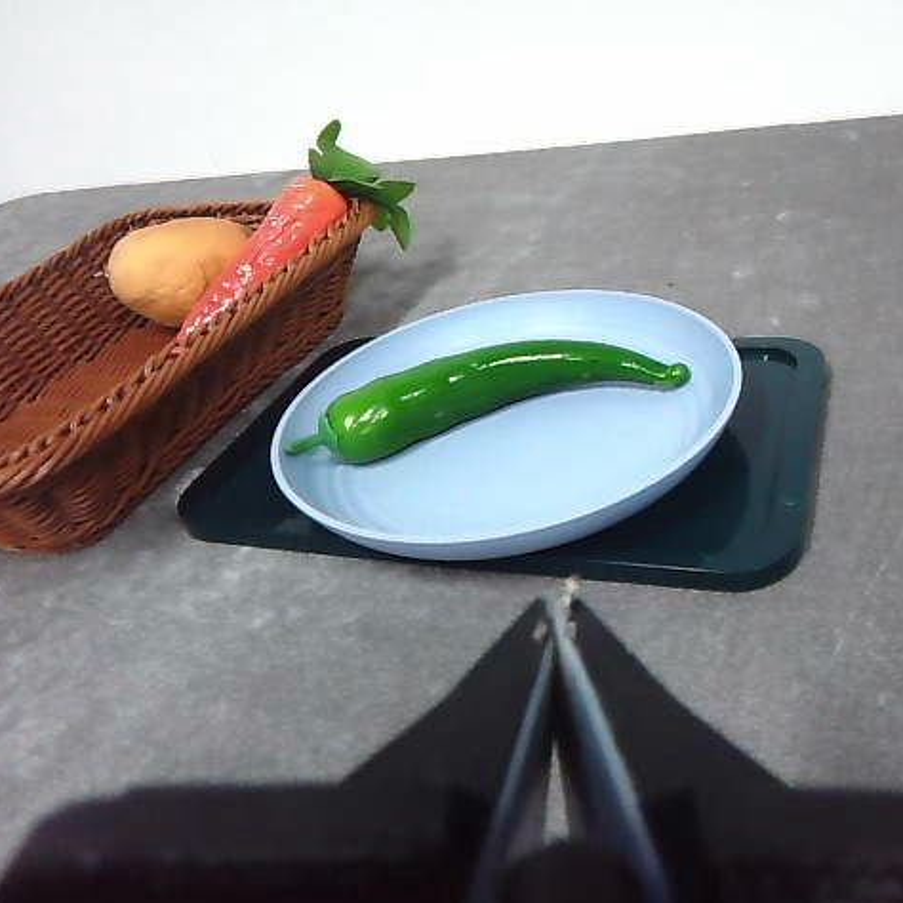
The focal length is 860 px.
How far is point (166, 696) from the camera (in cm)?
29.3
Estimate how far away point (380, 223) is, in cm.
51.3
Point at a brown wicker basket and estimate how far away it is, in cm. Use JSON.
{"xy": [46, 437], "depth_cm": 32.2}
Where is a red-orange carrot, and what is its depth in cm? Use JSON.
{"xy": [277, 233], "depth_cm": 46.8}
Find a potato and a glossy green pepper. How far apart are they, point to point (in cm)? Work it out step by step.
Potato: pixel (172, 269), depth ≈ 47.7 cm
Glossy green pepper: pixel (481, 389), depth ≈ 37.9 cm
Offset in the image plane ≈ 19.4 cm
Depth offset = 47.7 − 37.9 = 9.8 cm
Distance = √(offset in the image plane² + depth offset²) = √(19.4² + 9.8²) = 21.7 cm
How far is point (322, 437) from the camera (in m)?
0.361
